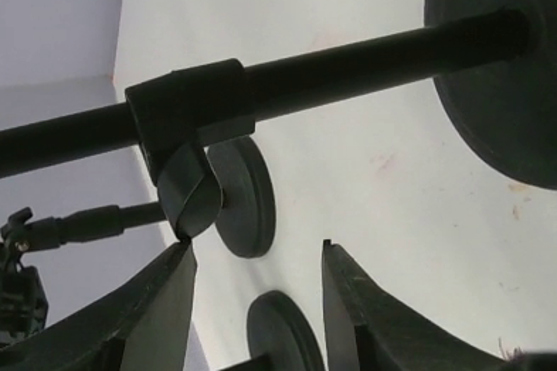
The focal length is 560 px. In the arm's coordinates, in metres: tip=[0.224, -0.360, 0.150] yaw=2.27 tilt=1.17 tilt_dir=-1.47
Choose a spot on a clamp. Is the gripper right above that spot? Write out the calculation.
Clamp: at (186, 112)
Going straight down, the gripper lands at: (548, 192)
Offset right in the picture: about -0.015 m
Offset up in the picture: about 0.038 m
Picture right, in the arm's axes = (cos(yaw), sin(yaw)) = (cos(2.27), sin(2.27)) = (-0.644, 0.765)
Picture up, in the arm's axes = (-sin(yaw), cos(yaw)) = (-0.765, -0.644)
Move = offset right * picture right + offset up * picture up = -0.015 * (-0.644, 0.765) + 0.038 * (-0.765, -0.644) = (-0.019, -0.036) m
Goal = tip + move = (0.224, -0.360) + (-0.019, -0.036) = (0.205, -0.396) m
Distance to move = sqrt((-0.019)^2 + (-0.036)^2) = 0.041 m
Lined up (within 0.02 m)? 0.041 >= 0.02, so no
